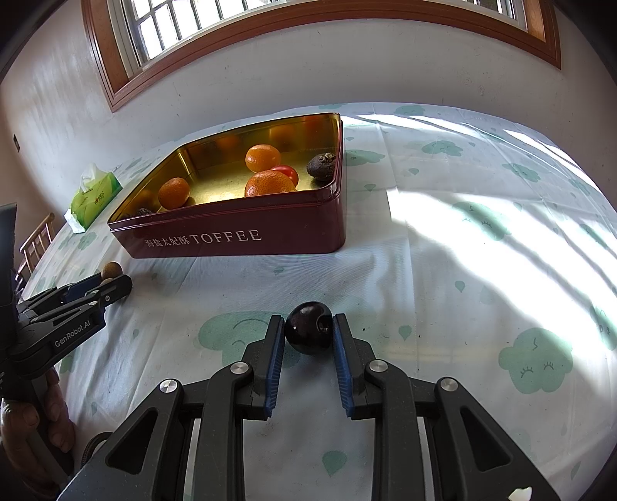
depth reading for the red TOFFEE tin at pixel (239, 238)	16.4 cm
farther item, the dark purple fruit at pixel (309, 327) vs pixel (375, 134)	Pixel (375, 134)
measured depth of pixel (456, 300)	12.1 cm
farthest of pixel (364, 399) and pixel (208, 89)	Pixel (208, 89)
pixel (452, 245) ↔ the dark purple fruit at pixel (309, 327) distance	11.7 cm
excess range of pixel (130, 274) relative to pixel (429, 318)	7.5 cm
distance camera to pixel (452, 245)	14.7 cm
